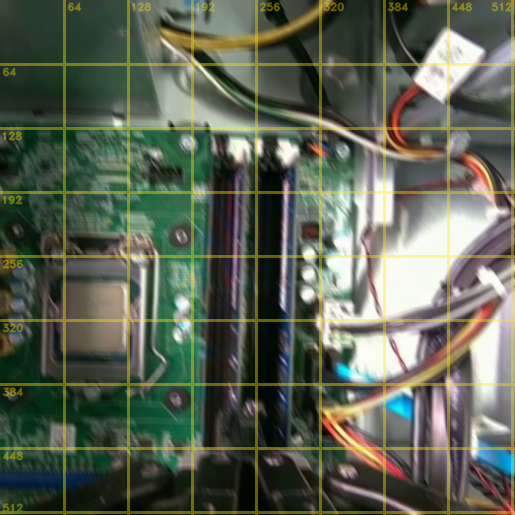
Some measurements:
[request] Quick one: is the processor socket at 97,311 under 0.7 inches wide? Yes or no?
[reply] no
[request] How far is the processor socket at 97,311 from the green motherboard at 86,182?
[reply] 2.3 inches
